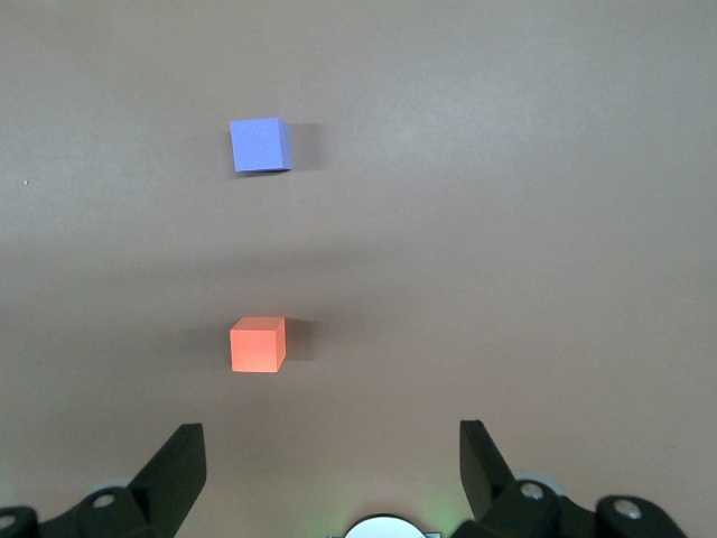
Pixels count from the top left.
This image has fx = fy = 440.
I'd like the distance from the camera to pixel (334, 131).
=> Maybe 22.8 inches.
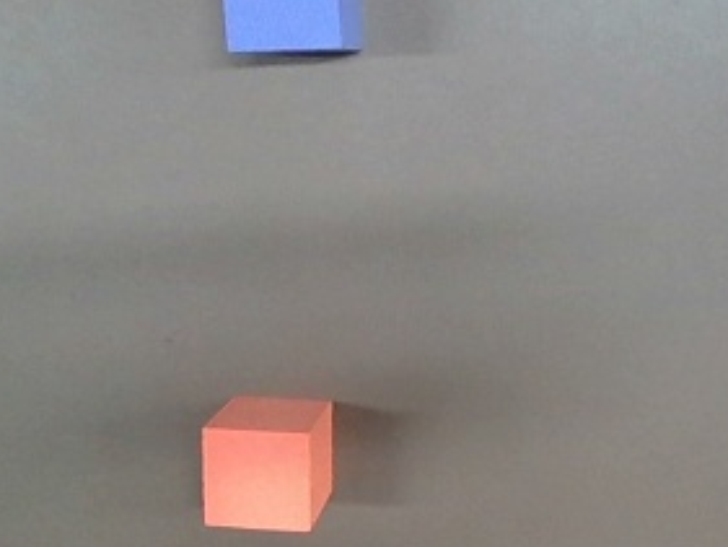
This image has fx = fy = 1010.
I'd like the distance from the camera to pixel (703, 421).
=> Maybe 23.1 inches.
